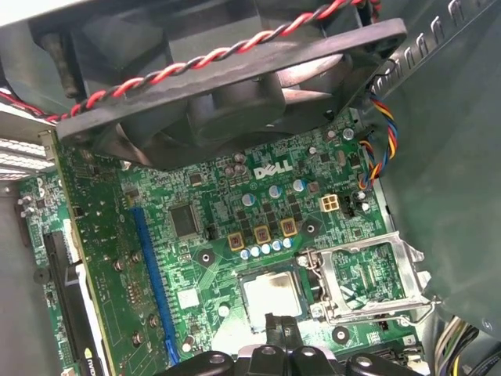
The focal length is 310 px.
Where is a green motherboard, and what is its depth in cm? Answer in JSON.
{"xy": [230, 219], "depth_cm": 21.6}
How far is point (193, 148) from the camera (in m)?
0.156
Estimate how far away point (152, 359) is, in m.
0.178
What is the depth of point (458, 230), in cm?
14.5
